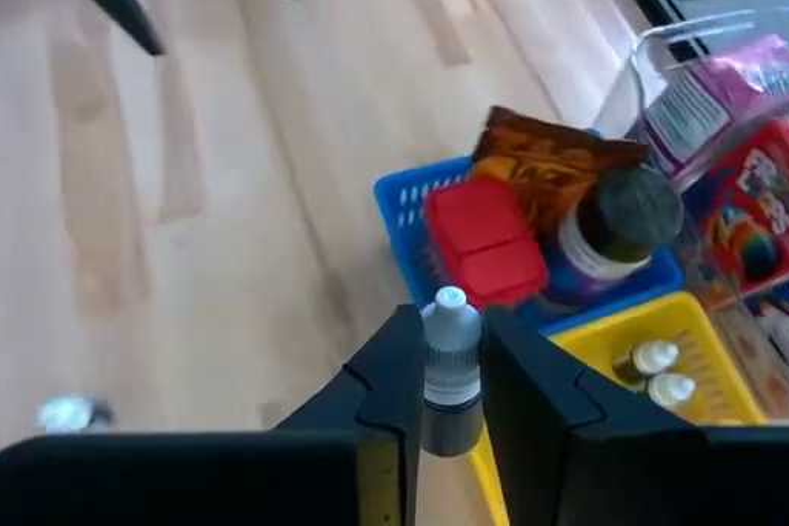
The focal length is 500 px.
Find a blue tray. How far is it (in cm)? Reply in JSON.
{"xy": [402, 203], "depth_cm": 28.8}
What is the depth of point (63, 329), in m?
0.285
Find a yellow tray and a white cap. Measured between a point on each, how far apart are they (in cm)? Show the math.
Yellow tray: pixel (708, 349), depth: about 27.1 cm
White cap: pixel (451, 356), depth: about 9.8 cm
Difference across the image: about 15.6 cm
Depth difference = 27.1 - 9.8 = 17.3 cm
Distance = sqrt(difference across the image^2 + depth difference^2) = sqrt(15.6^2 + 17.3^2) = 23.3 cm
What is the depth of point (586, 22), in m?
0.446
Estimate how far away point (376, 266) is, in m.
0.325
